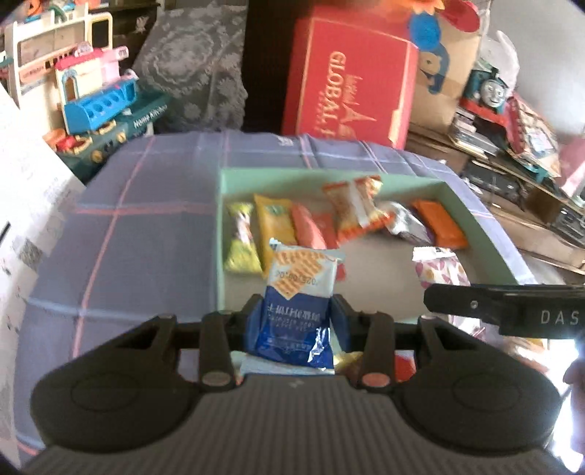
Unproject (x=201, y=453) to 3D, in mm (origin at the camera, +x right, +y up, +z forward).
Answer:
(-17, -41, 36)

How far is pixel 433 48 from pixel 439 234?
0.61m

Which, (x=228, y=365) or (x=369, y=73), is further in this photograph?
(x=369, y=73)

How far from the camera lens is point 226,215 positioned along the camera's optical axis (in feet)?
1.11

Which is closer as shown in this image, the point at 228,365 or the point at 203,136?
the point at 228,365

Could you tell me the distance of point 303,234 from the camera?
0.33 meters

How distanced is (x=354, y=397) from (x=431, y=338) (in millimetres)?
39

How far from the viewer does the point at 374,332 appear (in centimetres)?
8.5

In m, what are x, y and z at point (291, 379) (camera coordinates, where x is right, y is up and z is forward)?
(-0.001, -0.036, 0.061)

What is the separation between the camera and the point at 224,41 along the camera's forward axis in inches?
30.96

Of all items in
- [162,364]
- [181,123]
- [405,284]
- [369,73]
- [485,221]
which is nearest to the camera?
[162,364]

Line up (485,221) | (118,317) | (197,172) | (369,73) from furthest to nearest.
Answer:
1. (369,73)
2. (485,221)
3. (197,172)
4. (118,317)

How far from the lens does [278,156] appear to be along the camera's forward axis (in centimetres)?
49.5

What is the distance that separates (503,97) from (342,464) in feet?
3.33

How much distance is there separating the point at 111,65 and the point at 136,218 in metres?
0.70

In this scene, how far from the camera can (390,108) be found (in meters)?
0.65

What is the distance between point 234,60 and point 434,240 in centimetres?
84.1

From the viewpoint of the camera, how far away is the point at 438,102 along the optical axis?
2.310ft

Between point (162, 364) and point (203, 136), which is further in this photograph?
point (203, 136)

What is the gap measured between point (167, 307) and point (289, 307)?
0.579ft

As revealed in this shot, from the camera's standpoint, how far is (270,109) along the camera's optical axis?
861 millimetres

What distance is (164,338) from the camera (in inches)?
2.97

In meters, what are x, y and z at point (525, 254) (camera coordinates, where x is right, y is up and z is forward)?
(1.191, -0.104, 1.026)
